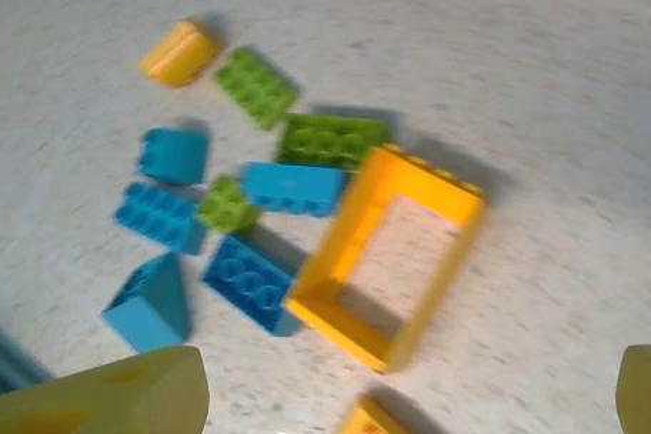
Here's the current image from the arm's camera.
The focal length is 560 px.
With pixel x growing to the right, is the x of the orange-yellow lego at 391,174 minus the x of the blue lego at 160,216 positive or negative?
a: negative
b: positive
b: positive
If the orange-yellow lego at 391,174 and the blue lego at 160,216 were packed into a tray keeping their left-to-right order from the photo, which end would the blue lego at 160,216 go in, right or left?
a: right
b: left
b: left
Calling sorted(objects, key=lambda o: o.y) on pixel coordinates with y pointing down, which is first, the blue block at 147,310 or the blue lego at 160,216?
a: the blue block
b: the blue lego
b: the blue lego
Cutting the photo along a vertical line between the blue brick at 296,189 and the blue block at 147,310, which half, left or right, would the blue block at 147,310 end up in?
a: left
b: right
a: left
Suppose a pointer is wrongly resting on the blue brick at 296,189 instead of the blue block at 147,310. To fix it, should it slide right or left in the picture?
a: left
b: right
a: left
